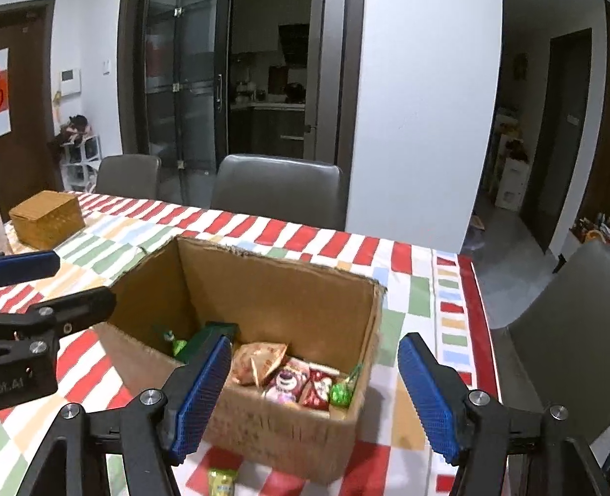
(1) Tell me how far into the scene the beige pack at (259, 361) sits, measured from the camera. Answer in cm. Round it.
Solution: About 31cm
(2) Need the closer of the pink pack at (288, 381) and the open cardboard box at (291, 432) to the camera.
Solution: The open cardboard box
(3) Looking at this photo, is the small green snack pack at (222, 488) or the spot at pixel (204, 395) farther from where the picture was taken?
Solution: The small green snack pack at (222, 488)
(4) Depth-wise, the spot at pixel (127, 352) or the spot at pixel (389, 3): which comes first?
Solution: The spot at pixel (127, 352)
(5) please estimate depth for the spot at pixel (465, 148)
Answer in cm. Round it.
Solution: About 113cm
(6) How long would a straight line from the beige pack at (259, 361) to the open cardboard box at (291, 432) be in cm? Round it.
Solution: About 15cm
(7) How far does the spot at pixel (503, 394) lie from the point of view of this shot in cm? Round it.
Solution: About 53cm
